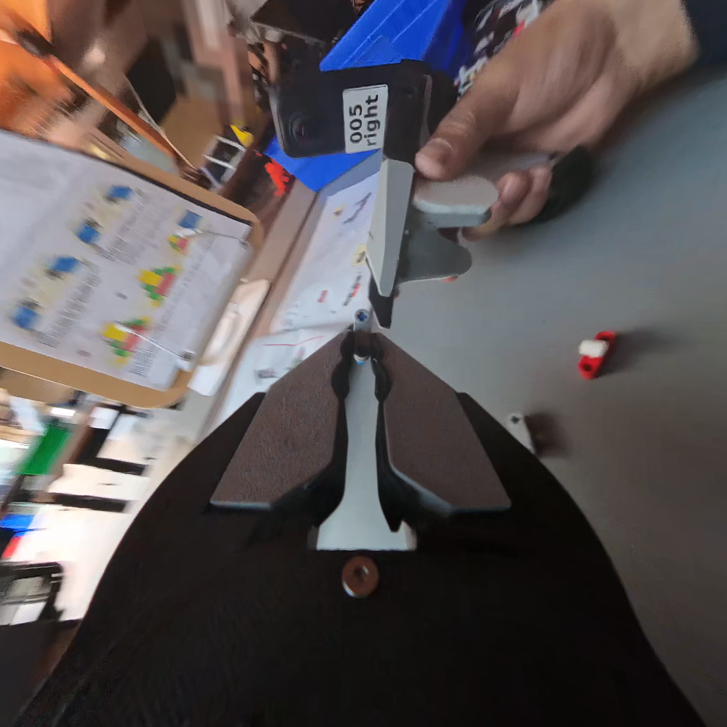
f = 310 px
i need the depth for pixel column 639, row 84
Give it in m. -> 0.164 meters
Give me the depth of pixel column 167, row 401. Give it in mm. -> 390 millimeters
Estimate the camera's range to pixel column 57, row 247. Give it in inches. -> 15.8 inches
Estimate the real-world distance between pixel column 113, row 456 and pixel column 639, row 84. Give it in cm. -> 263.0 centimeters
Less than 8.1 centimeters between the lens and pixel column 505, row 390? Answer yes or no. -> no
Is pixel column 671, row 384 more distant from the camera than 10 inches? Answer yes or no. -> no
